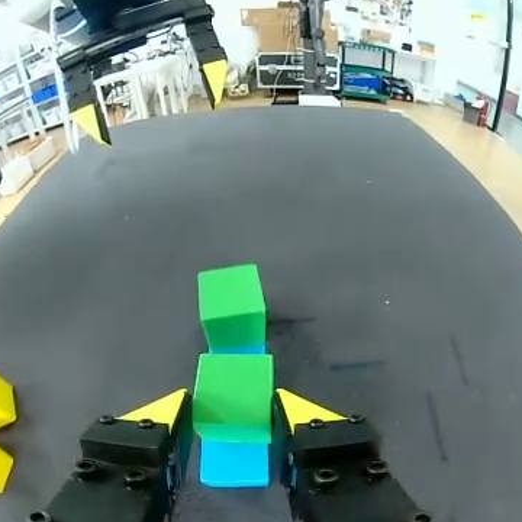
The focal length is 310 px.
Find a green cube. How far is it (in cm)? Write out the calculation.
Position in the image: (231, 303)
Edges: (201, 313), (264, 303)
Span in the image = sqrt((264 - 201)**2 + (313 - 303)**2) = 64 px
Real span ~ 2.9 cm
Distance = focal length * real span / span in the image = 310 * 2.9 / 64 = 14.0 cm
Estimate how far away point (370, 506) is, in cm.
5.1
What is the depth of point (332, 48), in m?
2.59
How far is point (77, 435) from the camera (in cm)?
15.2
